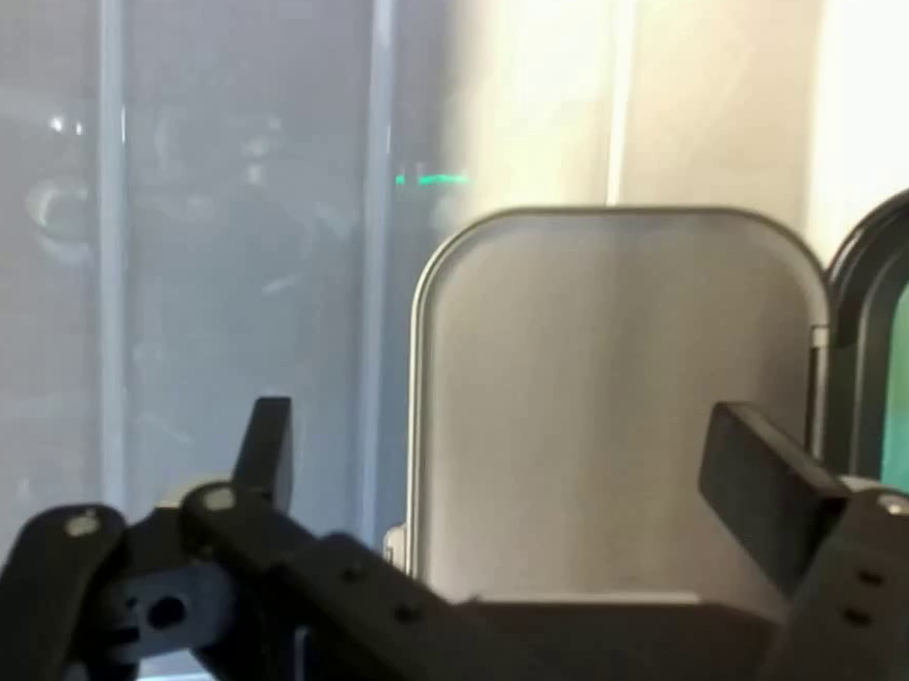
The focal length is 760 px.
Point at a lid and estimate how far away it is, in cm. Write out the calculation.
Location: (610, 318)
Endpoints: (412, 394), (805, 413)
Size in pixels = sqrt((805 - 412)^2 + (413 - 394)^2) = 393 px
Actual size ≈ 10.9 cm
Distance = focal length * actual size / size in pixels = 760 * 10.9 / 393 = 21.1 cm
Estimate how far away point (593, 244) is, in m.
0.212
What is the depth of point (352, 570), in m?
0.091
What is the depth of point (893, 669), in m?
0.074
